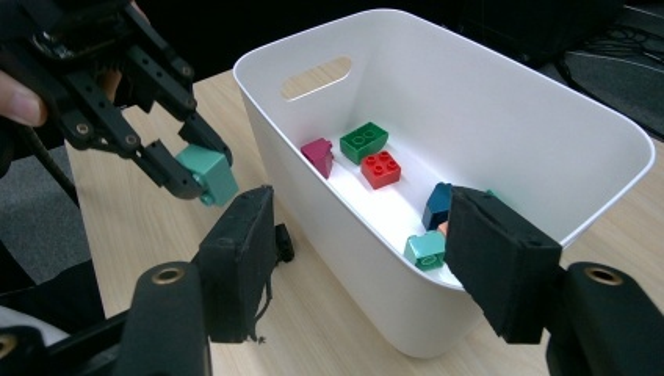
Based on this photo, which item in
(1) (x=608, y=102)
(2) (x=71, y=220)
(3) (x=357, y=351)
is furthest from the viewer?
(1) (x=608, y=102)

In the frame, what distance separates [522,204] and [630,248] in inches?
4.78

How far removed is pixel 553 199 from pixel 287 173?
0.690 ft

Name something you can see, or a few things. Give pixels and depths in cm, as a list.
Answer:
- maroon brick (317, 155): 36.2 cm

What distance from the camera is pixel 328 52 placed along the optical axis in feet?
1.079

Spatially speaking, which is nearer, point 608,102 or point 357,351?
point 357,351

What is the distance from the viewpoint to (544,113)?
253 mm

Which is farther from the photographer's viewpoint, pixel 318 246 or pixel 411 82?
pixel 411 82

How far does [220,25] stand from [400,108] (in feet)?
2.256

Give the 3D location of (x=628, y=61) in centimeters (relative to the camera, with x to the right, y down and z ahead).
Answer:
(143.6, -60.6, 163.4)

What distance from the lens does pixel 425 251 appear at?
282mm

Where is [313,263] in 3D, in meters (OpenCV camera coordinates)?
(-0.016, 0.071, 0.318)

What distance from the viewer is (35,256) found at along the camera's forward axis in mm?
1058

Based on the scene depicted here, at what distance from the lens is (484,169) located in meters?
0.324

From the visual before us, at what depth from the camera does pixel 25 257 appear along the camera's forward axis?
41.56 inches

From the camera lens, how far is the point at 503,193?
0.315 metres

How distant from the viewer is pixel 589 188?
0.237 m

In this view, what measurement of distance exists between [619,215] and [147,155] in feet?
1.392
